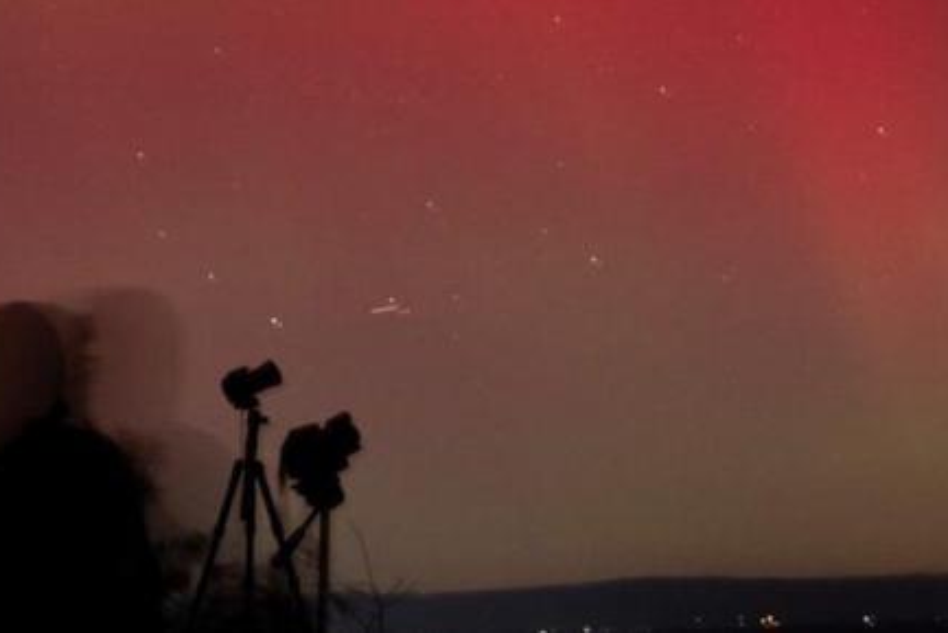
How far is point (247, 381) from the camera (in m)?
4.412
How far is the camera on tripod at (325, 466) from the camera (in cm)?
476.2
